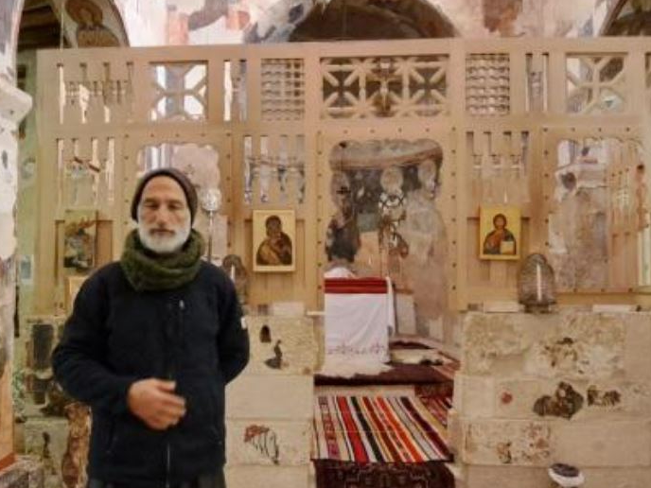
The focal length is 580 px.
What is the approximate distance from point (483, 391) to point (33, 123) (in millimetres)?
5532

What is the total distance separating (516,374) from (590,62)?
7.77ft

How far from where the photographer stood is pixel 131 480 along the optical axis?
6.63 feet

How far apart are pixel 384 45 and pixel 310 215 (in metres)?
1.36

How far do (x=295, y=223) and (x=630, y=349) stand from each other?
247 cm

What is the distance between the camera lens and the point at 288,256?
166 inches

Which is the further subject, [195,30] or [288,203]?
[195,30]

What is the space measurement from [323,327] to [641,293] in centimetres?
230

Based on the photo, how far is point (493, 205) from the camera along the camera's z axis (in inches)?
165

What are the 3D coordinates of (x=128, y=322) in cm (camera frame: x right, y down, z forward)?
(-71, 29, 208)

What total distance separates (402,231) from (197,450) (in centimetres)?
941

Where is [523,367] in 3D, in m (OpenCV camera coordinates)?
(1.36, 0.85, 3.95)

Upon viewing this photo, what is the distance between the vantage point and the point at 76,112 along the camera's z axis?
431 cm

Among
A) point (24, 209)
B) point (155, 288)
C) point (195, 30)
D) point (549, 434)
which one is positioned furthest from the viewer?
point (195, 30)

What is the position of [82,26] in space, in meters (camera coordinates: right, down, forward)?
(-2.33, -2.09, 5.63)

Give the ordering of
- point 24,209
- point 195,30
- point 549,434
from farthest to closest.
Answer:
point 195,30, point 24,209, point 549,434

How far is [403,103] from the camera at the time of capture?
4.25 m

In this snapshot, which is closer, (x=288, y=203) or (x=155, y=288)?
(x=155, y=288)

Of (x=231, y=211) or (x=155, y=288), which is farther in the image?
(x=231, y=211)

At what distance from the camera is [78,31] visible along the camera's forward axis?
567cm

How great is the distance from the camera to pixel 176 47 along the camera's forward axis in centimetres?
435

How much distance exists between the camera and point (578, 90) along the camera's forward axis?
470cm

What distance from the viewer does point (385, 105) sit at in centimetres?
427
